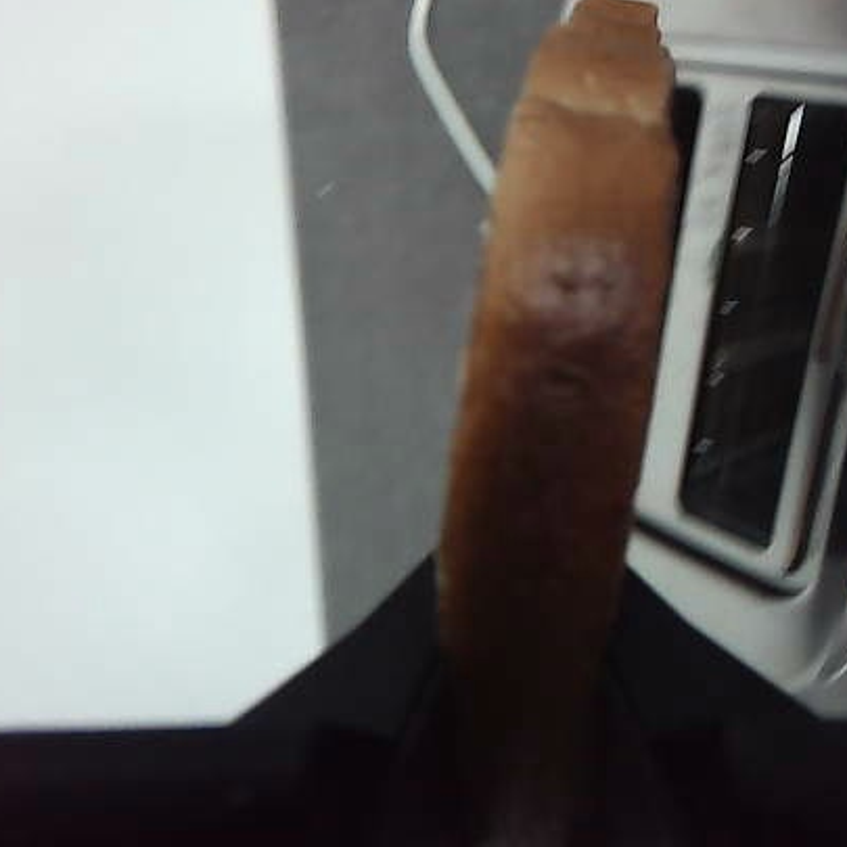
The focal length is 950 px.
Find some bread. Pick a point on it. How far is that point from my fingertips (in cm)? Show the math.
Where the fingertips would meet: pixel (521, 538), depth ≈ 13.3 cm
Bread: pixel (559, 410), depth ≈ 7.9 cm
Ahead = object depth - fingertip depth = 7.9 - 13.3 = -5.4 cm
Right of the fingertips ≈ 0.3 cm
Down from the fingertips ≈ -2.1 cm
Straight-line distance = sqrt(ahead^2 + right^2 + down^2) = sqrt((-5.4)^2 + 0.3^2 + (-2.1)^2) = 5.8 cm
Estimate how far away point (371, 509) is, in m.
0.72
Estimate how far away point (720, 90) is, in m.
0.29
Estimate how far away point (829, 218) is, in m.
0.28
